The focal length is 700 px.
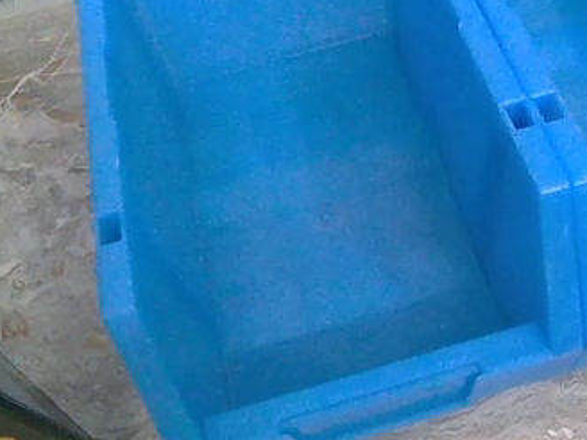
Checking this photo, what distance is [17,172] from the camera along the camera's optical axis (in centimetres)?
40.3

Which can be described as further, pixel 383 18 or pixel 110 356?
pixel 383 18

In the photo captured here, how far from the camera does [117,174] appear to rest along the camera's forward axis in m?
0.249

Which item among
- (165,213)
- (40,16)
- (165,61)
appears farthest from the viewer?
(40,16)

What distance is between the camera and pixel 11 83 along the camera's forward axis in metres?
0.440

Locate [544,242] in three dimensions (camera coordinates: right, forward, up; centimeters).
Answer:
(8.3, 22.5, -0.7)

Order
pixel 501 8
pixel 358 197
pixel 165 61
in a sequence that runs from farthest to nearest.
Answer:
pixel 165 61
pixel 358 197
pixel 501 8

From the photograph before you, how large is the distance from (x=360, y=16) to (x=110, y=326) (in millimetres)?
234

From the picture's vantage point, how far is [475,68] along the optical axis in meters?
0.249

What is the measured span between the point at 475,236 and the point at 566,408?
0.085 meters

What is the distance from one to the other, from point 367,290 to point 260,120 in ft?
0.386

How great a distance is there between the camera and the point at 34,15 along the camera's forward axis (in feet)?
1.537

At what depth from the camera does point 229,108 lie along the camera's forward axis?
15.51 inches

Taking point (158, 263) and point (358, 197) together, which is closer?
point (158, 263)

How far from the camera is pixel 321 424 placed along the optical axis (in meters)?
0.264

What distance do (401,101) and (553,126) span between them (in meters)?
0.157

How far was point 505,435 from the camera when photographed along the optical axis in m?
0.287

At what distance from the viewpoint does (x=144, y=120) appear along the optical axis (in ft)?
1.007

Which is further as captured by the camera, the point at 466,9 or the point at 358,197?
the point at 358,197

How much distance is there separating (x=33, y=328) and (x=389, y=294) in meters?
0.173

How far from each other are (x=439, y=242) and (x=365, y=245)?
0.035 m

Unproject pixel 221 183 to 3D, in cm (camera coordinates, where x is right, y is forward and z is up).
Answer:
(-3.7, 37.2, 1.9)

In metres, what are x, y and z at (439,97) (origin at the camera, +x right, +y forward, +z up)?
(0.067, 0.319, 0.057)
